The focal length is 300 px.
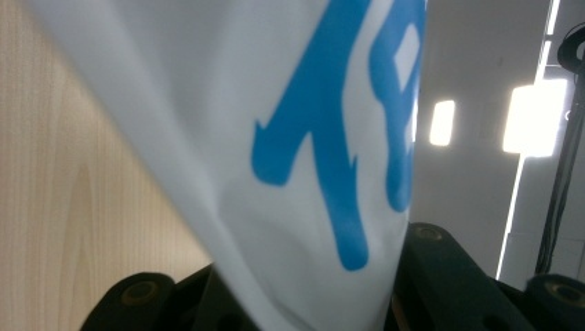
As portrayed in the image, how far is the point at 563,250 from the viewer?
1596mm

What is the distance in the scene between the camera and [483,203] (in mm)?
1542

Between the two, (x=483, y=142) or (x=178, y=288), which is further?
(x=483, y=142)

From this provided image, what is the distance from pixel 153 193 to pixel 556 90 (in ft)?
5.771

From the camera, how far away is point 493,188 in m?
1.526

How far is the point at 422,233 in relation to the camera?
0.072 meters

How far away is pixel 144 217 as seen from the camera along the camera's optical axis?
0.250 meters

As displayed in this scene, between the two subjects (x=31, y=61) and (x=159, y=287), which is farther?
(x=31, y=61)

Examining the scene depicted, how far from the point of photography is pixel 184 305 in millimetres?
64

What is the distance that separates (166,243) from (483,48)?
63.76 inches

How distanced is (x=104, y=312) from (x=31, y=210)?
13.1 cm

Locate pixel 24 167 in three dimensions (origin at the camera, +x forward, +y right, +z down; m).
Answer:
(0.141, -0.127, 0.001)

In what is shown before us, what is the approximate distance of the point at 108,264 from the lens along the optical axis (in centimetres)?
21.0

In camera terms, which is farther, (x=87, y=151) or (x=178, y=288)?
(x=87, y=151)

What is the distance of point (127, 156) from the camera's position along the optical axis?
0.220 m

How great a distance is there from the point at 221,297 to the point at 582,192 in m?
2.083

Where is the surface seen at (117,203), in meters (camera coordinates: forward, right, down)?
(0.214, -0.125, 0.027)

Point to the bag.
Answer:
(309, 159)
